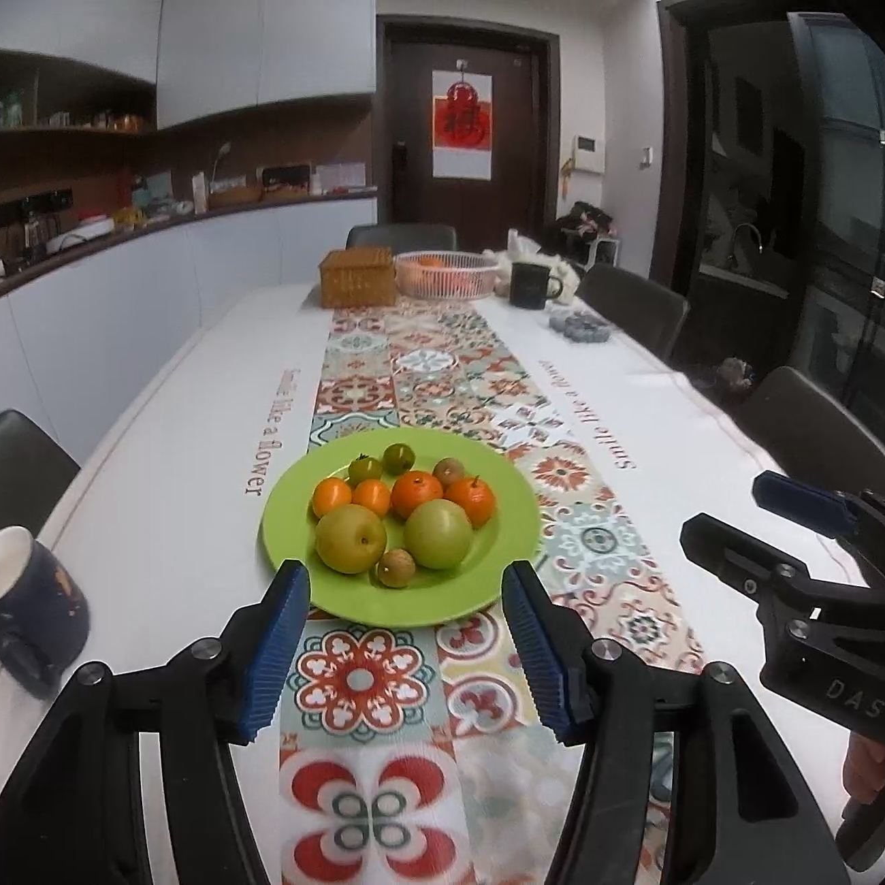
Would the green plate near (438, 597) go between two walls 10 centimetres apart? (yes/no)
No.
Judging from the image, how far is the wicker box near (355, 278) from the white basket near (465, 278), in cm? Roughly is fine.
About 24 centimetres apart.
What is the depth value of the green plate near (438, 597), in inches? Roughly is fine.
The green plate near (438, 597) sits about 10 inches away.
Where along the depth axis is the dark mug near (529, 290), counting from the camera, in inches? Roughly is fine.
32 inches from the camera.
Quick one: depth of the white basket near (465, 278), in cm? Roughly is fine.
Somewhere near 84 centimetres.
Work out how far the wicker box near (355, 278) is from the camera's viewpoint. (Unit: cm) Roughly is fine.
Around 80 centimetres.
